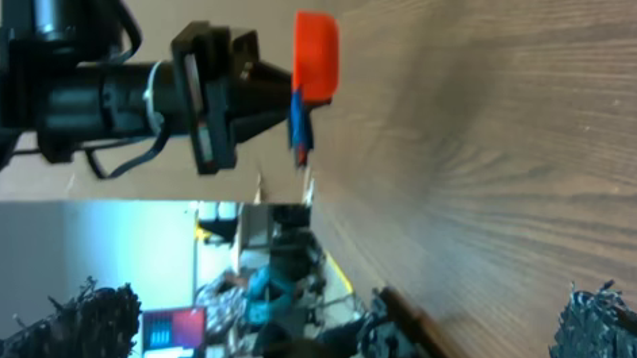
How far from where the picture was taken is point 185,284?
344.2 cm

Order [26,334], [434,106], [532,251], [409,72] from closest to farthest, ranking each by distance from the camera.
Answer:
[26,334] < [532,251] < [434,106] < [409,72]

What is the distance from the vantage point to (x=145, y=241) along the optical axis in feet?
10.88

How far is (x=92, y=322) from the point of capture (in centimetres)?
8.5

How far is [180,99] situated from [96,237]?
3.30 meters

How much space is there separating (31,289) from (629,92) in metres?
3.70

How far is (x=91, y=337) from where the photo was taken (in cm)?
8.4

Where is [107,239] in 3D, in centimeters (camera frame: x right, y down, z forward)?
(-148.0, 42.4, 324.6)

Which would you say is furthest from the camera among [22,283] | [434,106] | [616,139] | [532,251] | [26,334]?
[22,283]

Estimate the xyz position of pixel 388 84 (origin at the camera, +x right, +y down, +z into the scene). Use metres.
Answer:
(0.091, -0.121, 0.549)

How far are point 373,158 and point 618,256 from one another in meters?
0.38

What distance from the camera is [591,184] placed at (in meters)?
0.26

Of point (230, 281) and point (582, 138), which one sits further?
point (230, 281)

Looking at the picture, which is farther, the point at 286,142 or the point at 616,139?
the point at 286,142

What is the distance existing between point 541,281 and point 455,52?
0.22m

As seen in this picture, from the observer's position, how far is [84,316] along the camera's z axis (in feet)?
0.27

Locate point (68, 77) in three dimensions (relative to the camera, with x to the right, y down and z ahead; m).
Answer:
(-0.171, -0.070, 0.310)

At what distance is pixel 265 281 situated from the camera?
10.441 feet

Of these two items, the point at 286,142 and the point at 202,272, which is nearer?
the point at 286,142

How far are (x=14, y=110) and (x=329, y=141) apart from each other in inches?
21.81

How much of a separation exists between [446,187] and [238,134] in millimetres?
213

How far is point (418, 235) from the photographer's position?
18.66 inches

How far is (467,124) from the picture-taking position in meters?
0.38
